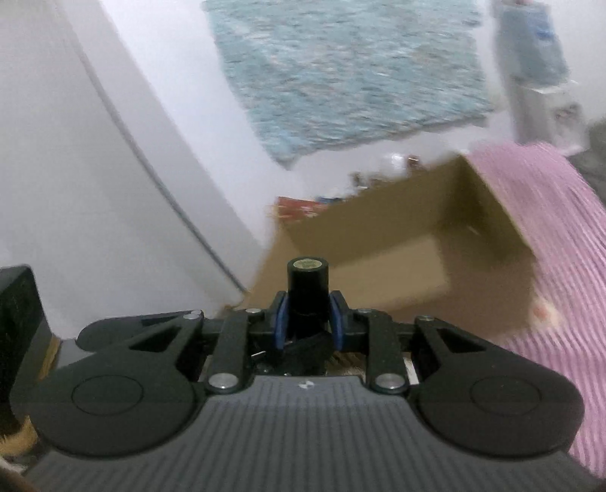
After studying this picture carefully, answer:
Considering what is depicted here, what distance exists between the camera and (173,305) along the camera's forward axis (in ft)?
4.03

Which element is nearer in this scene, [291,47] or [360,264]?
[360,264]

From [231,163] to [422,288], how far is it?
111.8cm

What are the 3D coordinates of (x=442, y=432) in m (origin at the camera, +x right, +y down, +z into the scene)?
(0.026, 0.037, 0.041)

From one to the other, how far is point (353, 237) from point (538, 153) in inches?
15.86

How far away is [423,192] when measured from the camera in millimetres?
372

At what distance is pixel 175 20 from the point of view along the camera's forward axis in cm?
106.4

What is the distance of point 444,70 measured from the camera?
1070 millimetres

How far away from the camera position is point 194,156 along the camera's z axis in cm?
107.0

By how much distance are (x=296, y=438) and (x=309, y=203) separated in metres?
1.35

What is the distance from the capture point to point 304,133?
1.49 meters

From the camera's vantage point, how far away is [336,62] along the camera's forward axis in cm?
119.4

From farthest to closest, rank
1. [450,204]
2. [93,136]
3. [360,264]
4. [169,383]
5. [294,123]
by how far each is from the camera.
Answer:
[294,123], [93,136], [360,264], [450,204], [169,383]

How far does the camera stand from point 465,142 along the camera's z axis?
1.27 metres

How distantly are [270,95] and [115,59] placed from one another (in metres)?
0.85

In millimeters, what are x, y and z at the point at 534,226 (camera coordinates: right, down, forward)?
(311, -21, 300)

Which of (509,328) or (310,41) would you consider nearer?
(509,328)

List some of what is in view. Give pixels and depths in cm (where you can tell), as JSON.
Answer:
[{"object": "pink striped cloth", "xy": [561, 242]}, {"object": "open brown cardboard box", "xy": [397, 242], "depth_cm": 43.1}]
